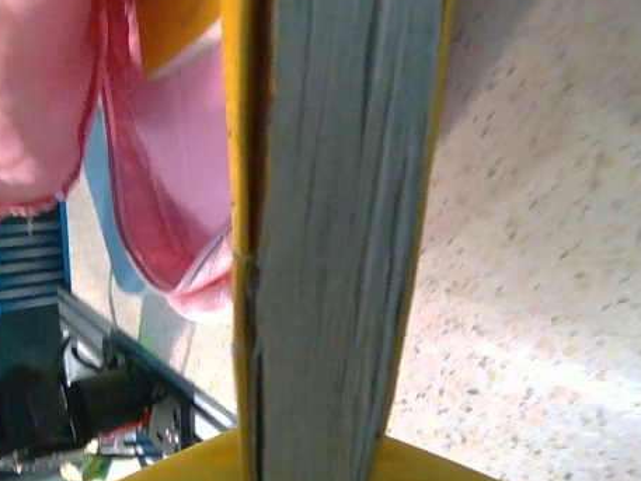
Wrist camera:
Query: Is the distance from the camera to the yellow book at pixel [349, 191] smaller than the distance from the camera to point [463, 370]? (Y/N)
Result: Y
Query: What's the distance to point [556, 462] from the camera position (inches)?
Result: Approx. 8.5 in
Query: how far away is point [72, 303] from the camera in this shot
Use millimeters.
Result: Approx. 737 mm
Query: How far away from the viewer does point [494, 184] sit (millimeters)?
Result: Approx. 227 mm
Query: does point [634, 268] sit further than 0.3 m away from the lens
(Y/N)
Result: N
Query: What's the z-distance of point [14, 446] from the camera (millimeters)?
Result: Approx. 429 mm
